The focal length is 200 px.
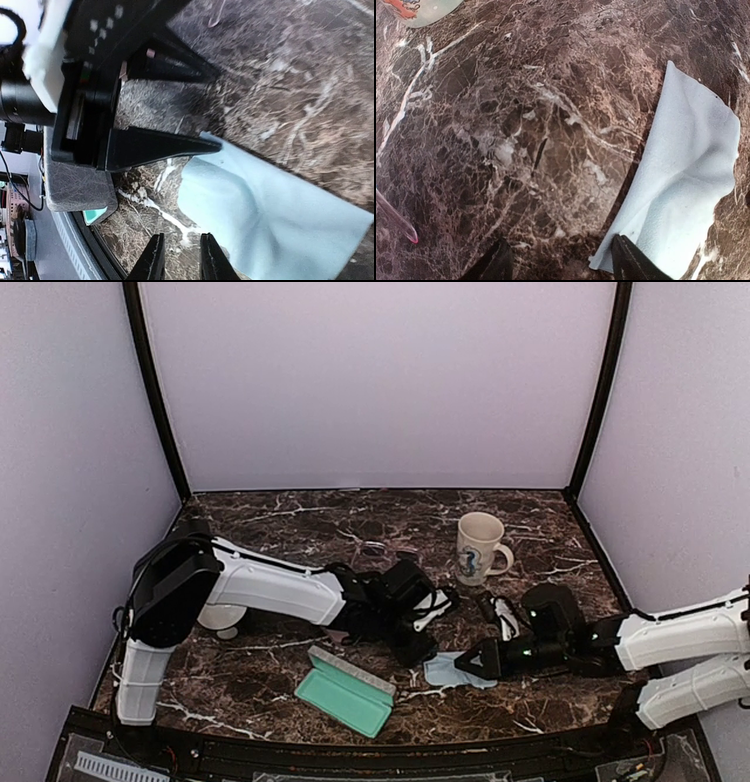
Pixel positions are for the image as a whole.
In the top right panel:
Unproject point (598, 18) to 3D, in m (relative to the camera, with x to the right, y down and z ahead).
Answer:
(0.029, -0.086, 0.122)

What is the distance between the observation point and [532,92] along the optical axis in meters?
0.111

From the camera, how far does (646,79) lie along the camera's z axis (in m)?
0.114

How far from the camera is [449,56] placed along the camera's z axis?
0.116 m

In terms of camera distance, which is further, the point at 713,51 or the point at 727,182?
the point at 713,51

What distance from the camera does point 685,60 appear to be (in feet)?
0.384

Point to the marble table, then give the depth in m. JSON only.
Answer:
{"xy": [522, 117], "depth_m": 0.109}

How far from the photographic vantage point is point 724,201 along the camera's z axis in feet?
0.327

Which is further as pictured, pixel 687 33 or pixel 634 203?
pixel 687 33

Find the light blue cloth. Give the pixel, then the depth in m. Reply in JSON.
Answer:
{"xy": [680, 175], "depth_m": 0.101}

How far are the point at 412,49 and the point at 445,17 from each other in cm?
3.7

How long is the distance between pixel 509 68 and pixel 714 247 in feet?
0.592

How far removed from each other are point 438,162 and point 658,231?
0.133 metres

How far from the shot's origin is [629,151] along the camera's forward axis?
0.106m

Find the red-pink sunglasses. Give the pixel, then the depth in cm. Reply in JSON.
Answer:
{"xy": [396, 221], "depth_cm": 9.6}

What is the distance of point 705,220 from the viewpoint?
9.7 centimetres

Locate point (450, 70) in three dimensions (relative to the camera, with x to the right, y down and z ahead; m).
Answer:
(-0.071, -0.047, 0.114)

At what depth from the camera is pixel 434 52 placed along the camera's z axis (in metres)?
0.117

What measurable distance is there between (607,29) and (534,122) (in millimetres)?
82
